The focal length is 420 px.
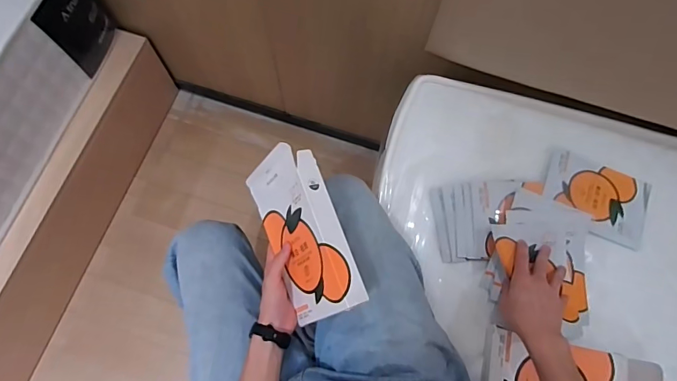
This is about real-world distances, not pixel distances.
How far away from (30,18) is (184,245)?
572 mm

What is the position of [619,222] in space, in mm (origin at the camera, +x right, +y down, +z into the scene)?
(480, 55, 713)

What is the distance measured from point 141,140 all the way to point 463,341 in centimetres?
104.0

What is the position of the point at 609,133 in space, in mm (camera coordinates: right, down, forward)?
(513, -108, 790)

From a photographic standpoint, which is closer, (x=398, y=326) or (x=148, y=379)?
(x=398, y=326)

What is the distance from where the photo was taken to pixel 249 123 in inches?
50.81

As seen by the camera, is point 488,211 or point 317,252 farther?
point 488,211

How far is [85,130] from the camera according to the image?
1.01 meters

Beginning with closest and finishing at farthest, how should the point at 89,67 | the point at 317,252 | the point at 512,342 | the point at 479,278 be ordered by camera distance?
1. the point at 317,252
2. the point at 512,342
3. the point at 479,278
4. the point at 89,67

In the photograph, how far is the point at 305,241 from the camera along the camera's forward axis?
57.3cm

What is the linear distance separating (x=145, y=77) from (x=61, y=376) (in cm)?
82.1

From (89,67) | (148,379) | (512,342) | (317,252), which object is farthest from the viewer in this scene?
(148,379)

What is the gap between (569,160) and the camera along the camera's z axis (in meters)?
0.74

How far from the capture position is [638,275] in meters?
0.70

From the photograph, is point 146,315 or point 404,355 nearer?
point 404,355

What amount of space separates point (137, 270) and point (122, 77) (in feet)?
1.74

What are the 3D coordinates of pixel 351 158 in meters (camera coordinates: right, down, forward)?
(0.039, -0.101, 1.295)

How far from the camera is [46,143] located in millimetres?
970

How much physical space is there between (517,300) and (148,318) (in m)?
0.99

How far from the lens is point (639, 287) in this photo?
697 mm

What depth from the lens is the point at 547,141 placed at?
0.76 metres

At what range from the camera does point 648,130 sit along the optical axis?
813mm

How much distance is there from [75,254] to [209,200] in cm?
37.1
